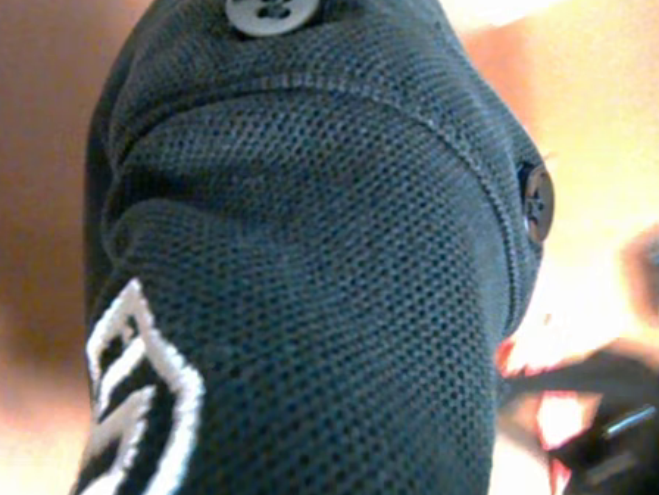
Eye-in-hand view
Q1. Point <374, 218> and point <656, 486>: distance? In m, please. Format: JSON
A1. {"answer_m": 0.204}

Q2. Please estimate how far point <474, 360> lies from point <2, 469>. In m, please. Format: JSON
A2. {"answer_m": 0.217}

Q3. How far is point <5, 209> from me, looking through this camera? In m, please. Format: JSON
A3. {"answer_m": 0.216}

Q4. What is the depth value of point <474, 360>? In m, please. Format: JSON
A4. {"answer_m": 0.079}

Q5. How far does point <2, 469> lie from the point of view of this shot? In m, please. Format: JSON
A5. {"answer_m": 0.202}

